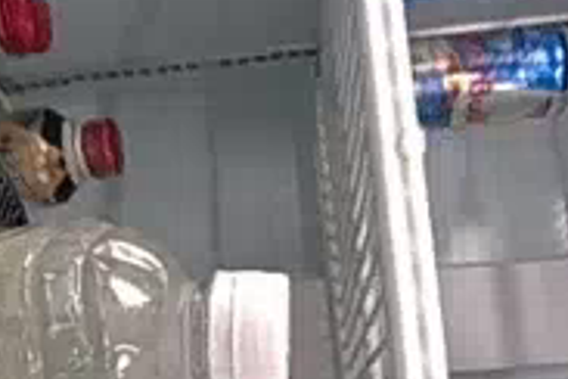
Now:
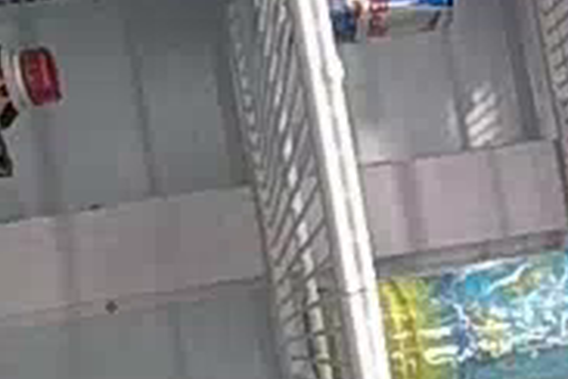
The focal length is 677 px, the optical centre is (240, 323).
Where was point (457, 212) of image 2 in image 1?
[564, 325]
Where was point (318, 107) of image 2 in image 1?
[388, 188]
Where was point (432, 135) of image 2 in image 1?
[537, 235]
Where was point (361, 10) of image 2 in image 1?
[459, 92]
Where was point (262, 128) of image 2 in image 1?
[338, 216]
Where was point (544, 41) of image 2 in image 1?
out of view
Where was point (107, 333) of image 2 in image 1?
out of view
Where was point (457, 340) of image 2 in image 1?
out of view
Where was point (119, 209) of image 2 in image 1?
hidden
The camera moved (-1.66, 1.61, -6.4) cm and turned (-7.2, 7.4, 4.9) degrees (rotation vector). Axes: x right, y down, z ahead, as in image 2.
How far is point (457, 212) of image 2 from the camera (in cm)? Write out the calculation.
In image 1: (564, 325)
Lens distortion: small
Corrected for the turn = (564, 325) rotated by (7.2, -7.4, -4.9) degrees = (460, 219)
Disparity in y = 219 - 212 = 7 px, too small to triangulate
Depth ≈ 60.7 cm
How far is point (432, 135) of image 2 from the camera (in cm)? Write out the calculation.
In image 1: (537, 235)
Lens distortion: small
Corrected for the turn = (537, 235) rotated by (7.2, -7.4, -4.9) degrees = (432, 132)
Disparity in y = 132 - 135 = -3 px, too small to triangulate
Depth ≈ 63.2 cm
